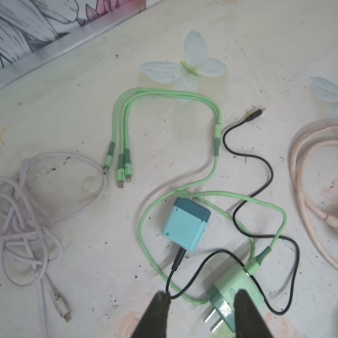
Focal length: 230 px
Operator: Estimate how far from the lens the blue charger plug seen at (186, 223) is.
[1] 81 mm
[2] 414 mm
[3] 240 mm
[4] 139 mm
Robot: 3
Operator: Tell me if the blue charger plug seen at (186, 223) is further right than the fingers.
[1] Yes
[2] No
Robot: 2
